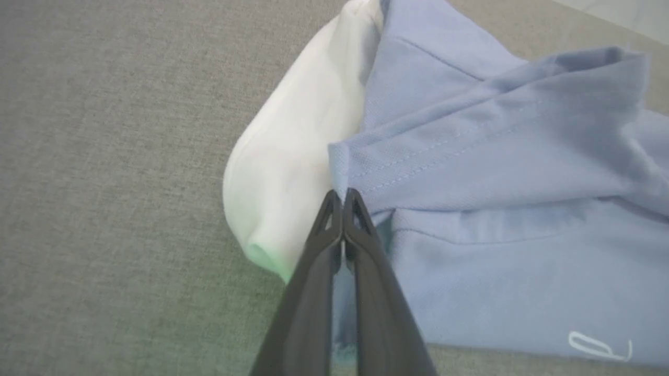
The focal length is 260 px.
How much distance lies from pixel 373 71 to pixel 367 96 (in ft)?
0.051

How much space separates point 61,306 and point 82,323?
0.037 ft

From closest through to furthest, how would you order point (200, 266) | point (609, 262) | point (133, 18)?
point (200, 266)
point (609, 262)
point (133, 18)

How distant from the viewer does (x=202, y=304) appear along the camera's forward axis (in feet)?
0.335

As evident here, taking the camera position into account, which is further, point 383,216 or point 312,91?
point 312,91

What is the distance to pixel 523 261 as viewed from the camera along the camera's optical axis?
121mm

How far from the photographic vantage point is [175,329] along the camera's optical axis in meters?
0.098

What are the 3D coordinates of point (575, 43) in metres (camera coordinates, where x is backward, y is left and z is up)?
(-0.225, -0.227, 0.126)

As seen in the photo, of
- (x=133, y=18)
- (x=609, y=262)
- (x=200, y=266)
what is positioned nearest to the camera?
(x=200, y=266)

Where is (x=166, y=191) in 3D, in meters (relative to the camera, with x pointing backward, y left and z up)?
(-0.116, 0.077, -0.006)

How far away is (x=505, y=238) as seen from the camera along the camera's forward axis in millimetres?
122

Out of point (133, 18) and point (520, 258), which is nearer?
point (520, 258)

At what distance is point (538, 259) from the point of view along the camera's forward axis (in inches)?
4.83

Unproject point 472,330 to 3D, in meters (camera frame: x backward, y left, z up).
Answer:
(-0.110, -0.062, -0.068)

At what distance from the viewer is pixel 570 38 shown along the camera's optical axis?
0.229 metres

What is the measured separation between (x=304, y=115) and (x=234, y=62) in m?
0.058

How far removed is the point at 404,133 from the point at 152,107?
13.1cm

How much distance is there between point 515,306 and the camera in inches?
4.49

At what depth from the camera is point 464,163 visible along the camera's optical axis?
0.121 metres

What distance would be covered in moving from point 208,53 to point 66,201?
10.7 centimetres

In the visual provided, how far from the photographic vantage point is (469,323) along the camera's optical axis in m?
0.110
